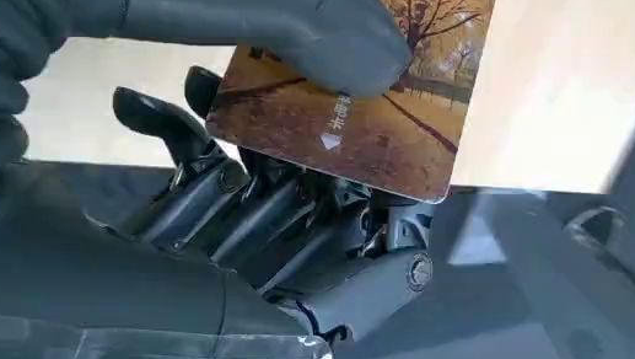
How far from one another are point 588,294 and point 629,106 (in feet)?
3.064

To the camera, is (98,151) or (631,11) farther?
(631,11)

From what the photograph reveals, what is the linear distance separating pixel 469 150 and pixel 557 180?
0.116m

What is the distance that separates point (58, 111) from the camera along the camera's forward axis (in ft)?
0.867

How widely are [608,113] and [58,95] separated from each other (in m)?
0.409

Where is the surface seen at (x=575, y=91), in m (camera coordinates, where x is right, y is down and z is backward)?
(0.208, -0.071, -0.403)

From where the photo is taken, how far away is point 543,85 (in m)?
0.386

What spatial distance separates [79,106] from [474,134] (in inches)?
10.20

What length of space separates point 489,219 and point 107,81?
143.1 cm

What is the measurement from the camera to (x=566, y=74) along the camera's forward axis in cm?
39.0

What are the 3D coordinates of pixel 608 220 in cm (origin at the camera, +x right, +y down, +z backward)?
(109.0, 15.7, -187.4)

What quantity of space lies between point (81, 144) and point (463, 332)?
180.1cm

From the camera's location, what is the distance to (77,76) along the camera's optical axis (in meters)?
0.256

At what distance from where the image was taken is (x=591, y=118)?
1.401 ft

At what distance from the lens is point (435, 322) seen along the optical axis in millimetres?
1764

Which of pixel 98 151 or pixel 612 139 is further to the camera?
pixel 612 139

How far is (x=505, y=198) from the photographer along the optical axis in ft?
5.023

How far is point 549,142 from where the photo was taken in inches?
16.59

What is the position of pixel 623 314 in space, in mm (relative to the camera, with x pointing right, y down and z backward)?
(709, 314, -1161)

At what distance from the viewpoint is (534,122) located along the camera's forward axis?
1.324ft
